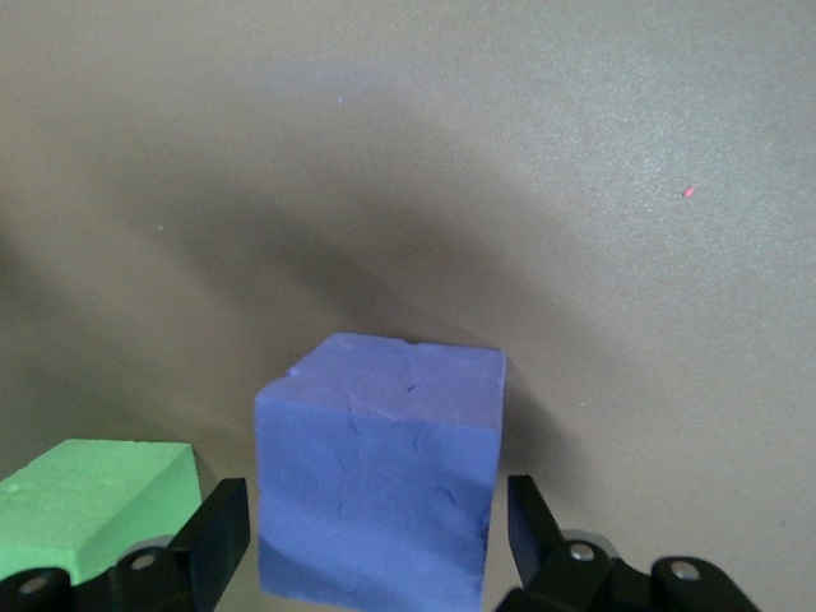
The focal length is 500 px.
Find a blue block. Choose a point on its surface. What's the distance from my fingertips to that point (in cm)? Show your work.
Where the fingertips would meet: pixel (378, 487), depth ≈ 16.4 cm
Blue block: pixel (378, 432), depth ≈ 11.6 cm
Forward = object depth - fingertip depth = 11.6 - 16.4 = -4.8 cm
Right of the fingertips ≈ 0.3 cm
Down from the fingertips ≈ -3.0 cm
Total distance = sqrt(forward^2 + right^2 + down^2) = sqrt((-4.8)^2 + 0.3^2 + (-3.0)^2) = 5.7 cm
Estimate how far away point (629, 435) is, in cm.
16.1
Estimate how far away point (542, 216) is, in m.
0.149
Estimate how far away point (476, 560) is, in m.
0.118
